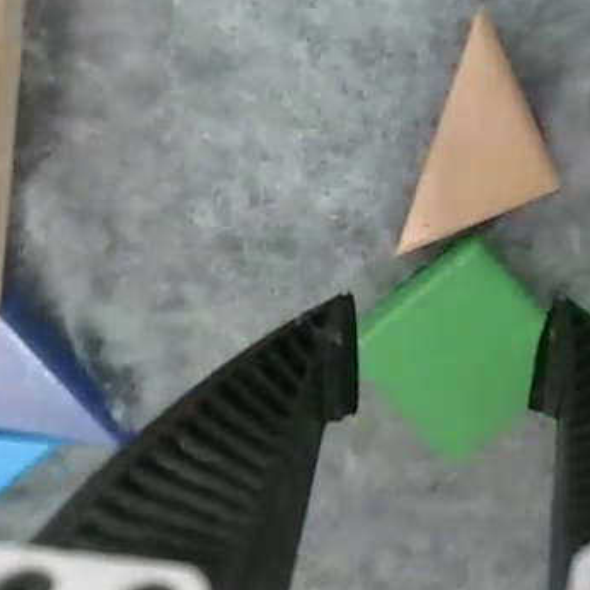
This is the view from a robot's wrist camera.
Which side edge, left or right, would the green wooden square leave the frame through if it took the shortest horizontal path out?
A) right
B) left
A
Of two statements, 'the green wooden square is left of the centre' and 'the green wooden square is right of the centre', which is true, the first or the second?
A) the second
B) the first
A
